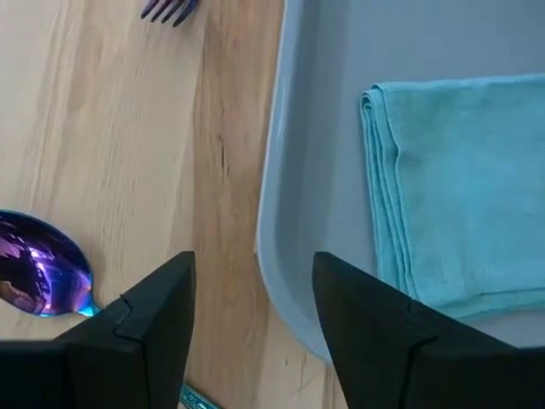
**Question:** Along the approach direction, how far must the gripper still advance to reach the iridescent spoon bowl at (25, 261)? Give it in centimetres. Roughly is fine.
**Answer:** 5 cm

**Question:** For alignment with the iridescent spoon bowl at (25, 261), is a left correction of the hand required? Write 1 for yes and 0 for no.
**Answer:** 1

